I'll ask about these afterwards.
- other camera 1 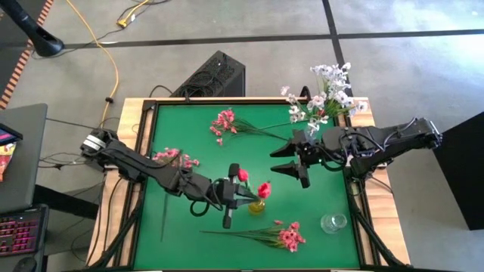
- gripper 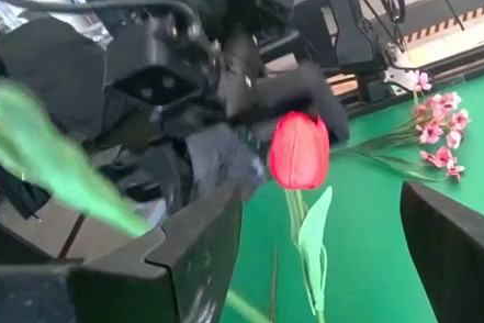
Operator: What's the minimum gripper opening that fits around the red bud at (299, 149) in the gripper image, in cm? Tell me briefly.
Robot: Probably around 3.4 centimetres.
